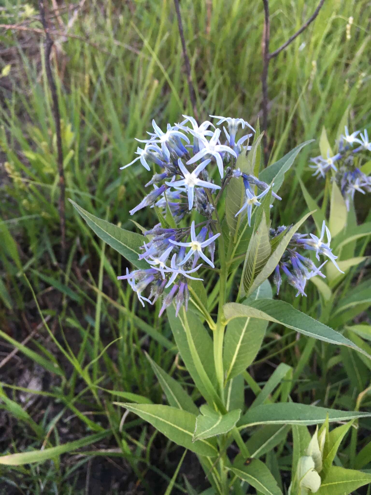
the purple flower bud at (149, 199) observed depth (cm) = 22.5
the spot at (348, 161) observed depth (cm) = 33.1
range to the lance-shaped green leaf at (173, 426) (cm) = 24.3
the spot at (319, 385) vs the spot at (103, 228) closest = spot at (103, 228)
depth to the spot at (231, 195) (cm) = 21.9
